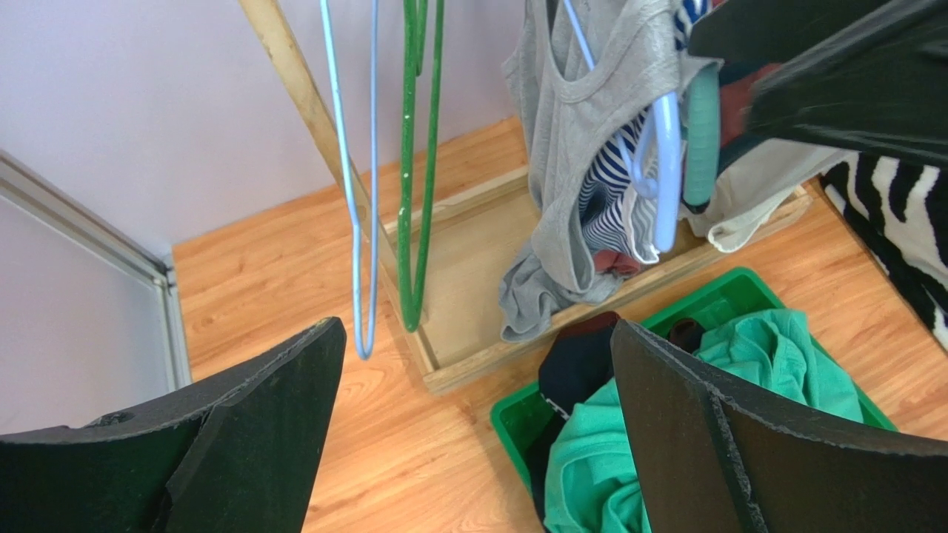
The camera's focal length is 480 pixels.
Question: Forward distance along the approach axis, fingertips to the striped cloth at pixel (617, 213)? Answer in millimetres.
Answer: 171 mm

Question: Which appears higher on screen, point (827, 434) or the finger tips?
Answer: the finger tips

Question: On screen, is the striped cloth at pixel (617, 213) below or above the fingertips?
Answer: above

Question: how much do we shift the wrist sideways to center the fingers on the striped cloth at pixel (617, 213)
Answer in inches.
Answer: 3.8 in right

